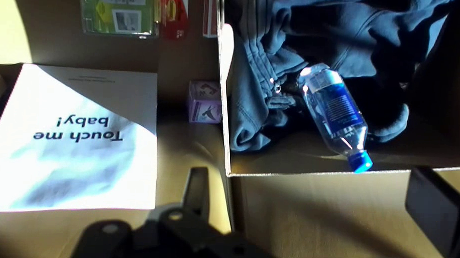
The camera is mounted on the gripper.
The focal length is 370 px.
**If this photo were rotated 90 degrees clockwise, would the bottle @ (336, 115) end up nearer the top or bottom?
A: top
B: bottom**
B

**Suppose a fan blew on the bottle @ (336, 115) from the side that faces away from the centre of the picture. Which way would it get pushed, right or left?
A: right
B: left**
B

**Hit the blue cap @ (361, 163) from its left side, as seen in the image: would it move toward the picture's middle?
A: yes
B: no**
B

